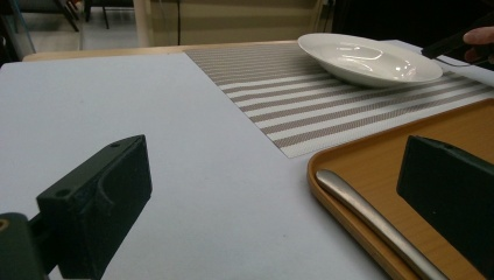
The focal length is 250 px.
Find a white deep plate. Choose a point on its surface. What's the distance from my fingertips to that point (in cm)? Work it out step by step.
Where the fingertips would meet: at (269, 144), depth: about 11.2 cm
White deep plate: at (371, 63), depth: about 44.2 cm
Ahead = object depth - fingertip depth = 44.2 - 11.2 = 33.0 cm
Right of the fingertips: about 20.8 cm
Down from the fingertips: about -13.6 cm
Straight-line distance = sqrt(ahead^2 + right^2 + down^2) = sqrt(33.0^2 + 20.8^2 + (-13.6)^2) = 41.3 cm
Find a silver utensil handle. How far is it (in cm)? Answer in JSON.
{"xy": [334, 186], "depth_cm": 18.4}
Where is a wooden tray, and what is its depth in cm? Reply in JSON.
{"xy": [364, 160], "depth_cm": 22.3}
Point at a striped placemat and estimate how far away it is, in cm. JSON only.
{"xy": [312, 112], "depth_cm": 29.3}
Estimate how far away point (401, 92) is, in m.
0.371
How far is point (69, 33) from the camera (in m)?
2.611
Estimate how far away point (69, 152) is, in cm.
19.8
